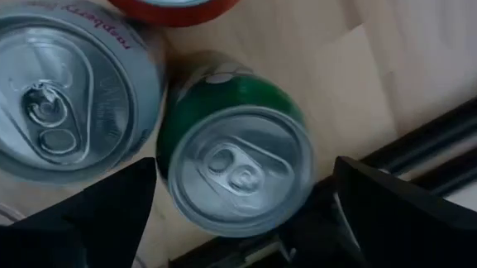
- Using only one horizontal arrow key, which one, left or right, walks a crosshair from the green can seen at (235,153) onto the silver can seen at (57,84)?
= left
- If the gripper were directly over the silver can seen at (57,84) but should be over the green can seen at (235,153), which way should it shift to correct the error, left or right?
= right
